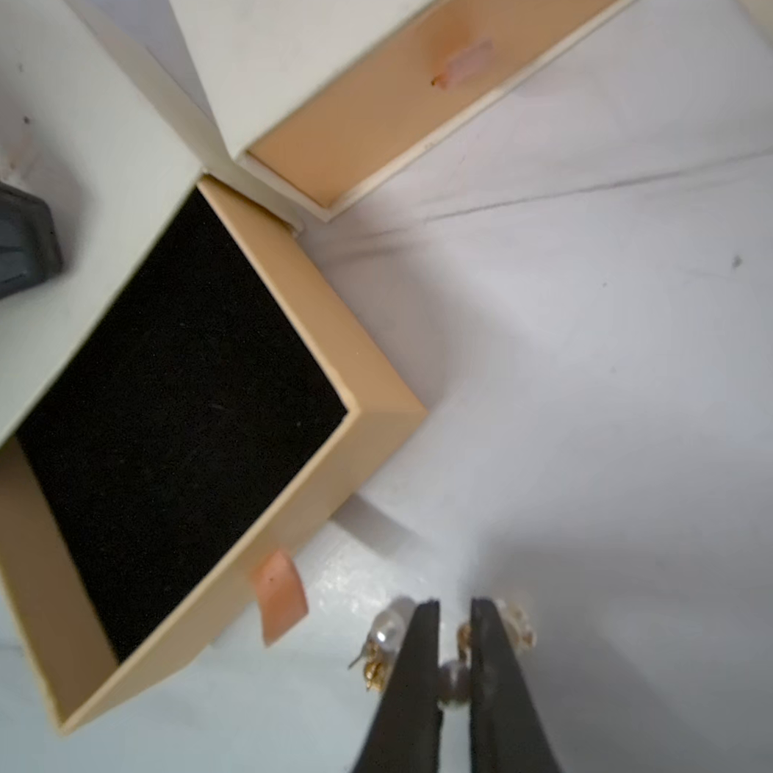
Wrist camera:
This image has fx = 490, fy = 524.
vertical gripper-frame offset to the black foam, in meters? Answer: up: 0.025 meters
